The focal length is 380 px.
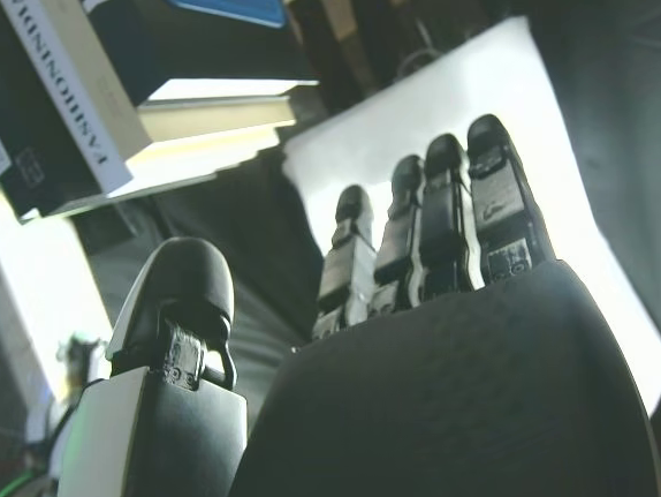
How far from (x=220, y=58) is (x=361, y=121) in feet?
2.03

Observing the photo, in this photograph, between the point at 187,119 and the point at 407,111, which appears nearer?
the point at 187,119

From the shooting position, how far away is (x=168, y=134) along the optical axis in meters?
0.27

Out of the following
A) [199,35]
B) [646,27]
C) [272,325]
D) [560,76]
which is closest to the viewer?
[199,35]

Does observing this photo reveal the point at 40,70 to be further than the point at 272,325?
No

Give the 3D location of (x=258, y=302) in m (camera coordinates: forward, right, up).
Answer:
(1.144, -0.211, -0.161)

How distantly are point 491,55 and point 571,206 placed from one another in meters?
0.34

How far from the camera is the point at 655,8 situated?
44.8 centimetres

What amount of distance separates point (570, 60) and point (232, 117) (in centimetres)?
62.6

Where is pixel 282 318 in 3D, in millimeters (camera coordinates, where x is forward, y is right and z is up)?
(1183, -146, -217)

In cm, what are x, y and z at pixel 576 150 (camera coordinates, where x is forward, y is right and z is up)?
(71.4, 48.7, 19.5)

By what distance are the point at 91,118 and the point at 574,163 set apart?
76.5 centimetres

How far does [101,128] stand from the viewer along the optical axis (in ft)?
0.87

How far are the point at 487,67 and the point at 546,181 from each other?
25.1cm

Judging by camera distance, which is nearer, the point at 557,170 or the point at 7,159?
the point at 7,159

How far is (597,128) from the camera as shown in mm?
638

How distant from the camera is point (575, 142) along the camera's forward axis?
70.7 cm

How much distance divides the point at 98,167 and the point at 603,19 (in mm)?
684

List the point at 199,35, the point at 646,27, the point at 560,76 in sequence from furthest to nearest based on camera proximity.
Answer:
the point at 560,76 → the point at 646,27 → the point at 199,35

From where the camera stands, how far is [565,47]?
62.4 cm

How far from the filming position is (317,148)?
0.94 m

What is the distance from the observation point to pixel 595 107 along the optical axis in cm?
61.7

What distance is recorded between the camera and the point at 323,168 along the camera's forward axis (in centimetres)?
95.8
